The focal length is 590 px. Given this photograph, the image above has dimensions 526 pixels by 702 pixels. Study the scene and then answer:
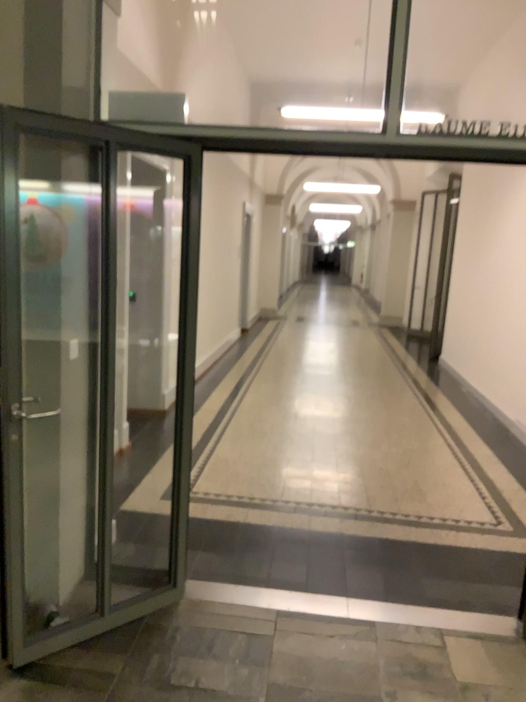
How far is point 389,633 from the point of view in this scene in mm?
2635

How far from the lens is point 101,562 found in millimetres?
2512

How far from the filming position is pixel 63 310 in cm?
250

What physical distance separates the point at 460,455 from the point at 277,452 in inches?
60.4

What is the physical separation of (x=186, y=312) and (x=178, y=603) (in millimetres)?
1363

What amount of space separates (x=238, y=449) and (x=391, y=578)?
6.44ft

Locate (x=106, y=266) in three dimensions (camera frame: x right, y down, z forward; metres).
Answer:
(-0.61, -0.30, 2.32)

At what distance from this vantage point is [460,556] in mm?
3344

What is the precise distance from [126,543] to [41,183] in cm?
194

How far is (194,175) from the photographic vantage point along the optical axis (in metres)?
2.48

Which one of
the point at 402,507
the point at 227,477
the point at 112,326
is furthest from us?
the point at 227,477

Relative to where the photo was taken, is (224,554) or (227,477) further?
(227,477)

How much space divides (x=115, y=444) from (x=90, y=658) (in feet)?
2.83

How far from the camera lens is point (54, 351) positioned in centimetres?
250

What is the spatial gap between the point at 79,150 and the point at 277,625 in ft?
7.30

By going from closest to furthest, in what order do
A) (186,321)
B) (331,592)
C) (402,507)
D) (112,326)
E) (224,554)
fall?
1. (112,326)
2. (186,321)
3. (331,592)
4. (224,554)
5. (402,507)

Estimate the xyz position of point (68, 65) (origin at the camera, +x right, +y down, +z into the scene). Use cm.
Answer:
(-81, -116, 246)

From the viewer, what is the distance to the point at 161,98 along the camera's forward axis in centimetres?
280

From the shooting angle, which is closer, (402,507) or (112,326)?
(112,326)

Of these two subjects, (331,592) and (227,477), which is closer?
(331,592)

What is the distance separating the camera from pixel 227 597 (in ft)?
9.27

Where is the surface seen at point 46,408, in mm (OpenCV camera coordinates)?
(-911, 276, 2492)

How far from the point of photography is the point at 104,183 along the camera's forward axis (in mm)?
2277
